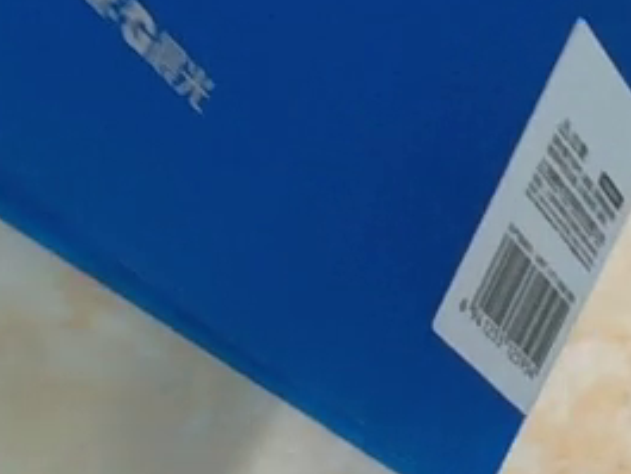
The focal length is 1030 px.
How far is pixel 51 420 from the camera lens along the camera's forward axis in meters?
0.194

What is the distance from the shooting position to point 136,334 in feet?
0.659

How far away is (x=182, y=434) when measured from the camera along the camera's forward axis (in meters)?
0.204

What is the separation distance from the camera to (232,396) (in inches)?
8.19

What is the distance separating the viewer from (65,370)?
0.196 m

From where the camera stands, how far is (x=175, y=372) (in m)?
0.204

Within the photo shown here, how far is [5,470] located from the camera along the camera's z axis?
191 mm
